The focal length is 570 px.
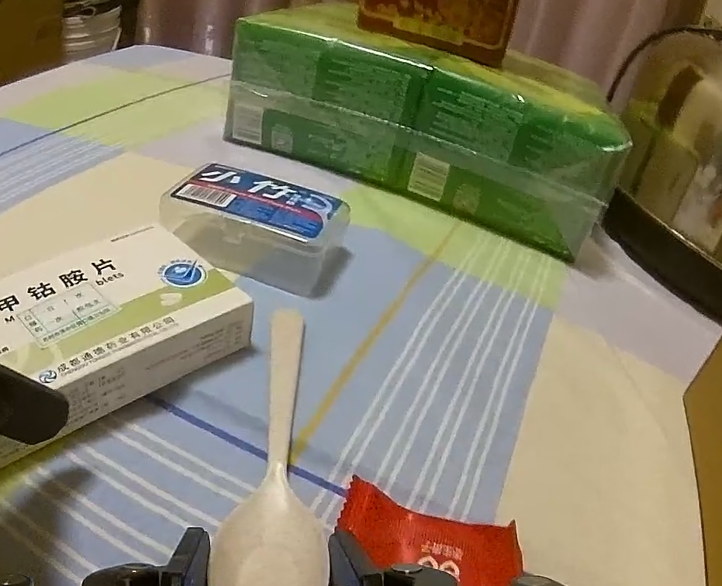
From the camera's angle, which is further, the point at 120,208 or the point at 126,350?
the point at 120,208

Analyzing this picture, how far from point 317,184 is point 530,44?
1.066 meters

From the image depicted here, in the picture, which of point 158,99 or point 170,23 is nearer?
point 158,99

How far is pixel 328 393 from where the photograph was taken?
217mm

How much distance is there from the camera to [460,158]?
1.164 feet

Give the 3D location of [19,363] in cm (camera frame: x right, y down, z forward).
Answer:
(-10.9, 2.0, 16.2)

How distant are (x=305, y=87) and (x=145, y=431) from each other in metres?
0.259

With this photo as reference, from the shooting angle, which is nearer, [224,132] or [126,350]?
[126,350]

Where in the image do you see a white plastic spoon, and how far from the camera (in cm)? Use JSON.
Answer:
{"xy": [270, 567], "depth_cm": 11.5}

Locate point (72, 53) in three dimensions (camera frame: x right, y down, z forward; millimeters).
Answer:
(-652, -612, 1179)

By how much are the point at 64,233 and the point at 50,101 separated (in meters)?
0.228

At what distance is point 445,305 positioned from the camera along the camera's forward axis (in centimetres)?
28.7

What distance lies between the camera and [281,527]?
0.402ft

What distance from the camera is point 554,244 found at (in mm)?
363

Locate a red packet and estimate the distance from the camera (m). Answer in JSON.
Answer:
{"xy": [430, 542], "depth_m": 0.155}

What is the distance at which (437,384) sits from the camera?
0.778 feet

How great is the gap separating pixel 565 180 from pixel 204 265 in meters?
0.231

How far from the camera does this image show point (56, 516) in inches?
5.74

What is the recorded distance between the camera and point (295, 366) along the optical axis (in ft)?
0.735
